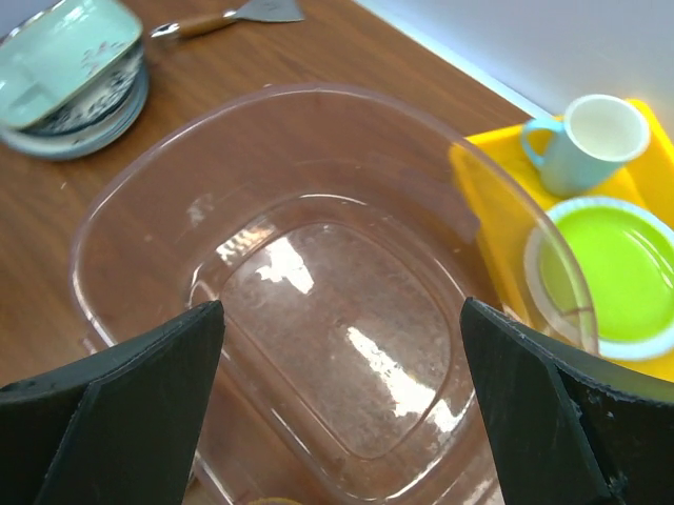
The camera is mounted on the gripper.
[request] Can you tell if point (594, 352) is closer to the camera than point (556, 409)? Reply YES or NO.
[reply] NO
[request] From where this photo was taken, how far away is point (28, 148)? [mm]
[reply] approximately 531 mm
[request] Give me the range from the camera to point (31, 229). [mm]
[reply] approximately 527 mm
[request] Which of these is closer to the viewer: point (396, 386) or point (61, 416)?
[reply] point (61, 416)
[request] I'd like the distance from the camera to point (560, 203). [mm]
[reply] approximately 468 mm
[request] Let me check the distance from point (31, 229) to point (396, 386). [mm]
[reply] approximately 498 mm
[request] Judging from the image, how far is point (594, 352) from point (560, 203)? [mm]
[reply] approximately 225 mm
